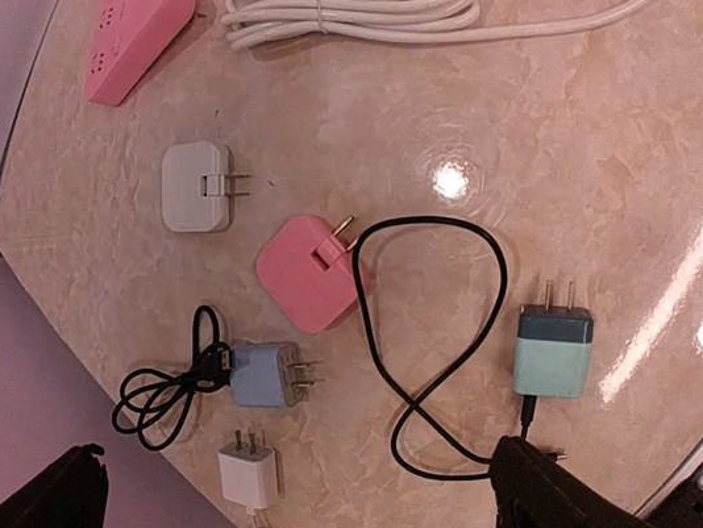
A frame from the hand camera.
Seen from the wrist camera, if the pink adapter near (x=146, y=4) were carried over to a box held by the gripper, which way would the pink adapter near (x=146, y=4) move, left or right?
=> right
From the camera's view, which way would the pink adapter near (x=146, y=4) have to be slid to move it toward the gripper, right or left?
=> right
